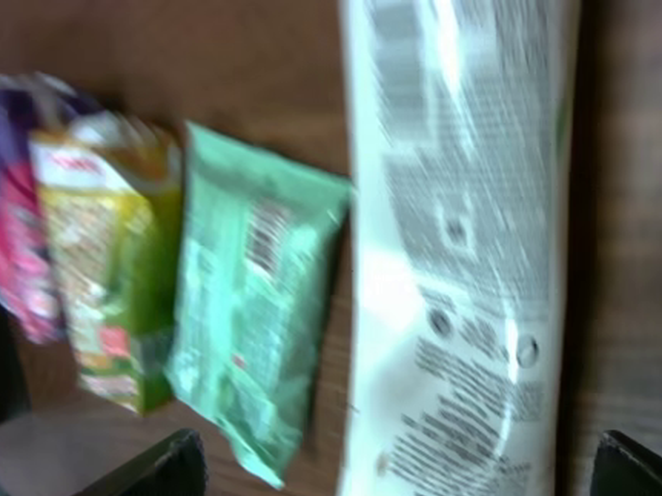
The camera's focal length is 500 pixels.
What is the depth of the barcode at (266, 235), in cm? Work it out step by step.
Physical size ≈ 2.4 cm
Endpoints: (259, 268), (273, 205)
Size in the image = √((273 − 259)² + (268 − 205)²) = 65 px
Distance from the camera = focal length × physical size / size in the image = 500 × 2.4 / 65 = 18.5 cm
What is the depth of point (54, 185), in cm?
22.0
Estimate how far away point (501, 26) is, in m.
0.098
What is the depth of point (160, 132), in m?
0.225
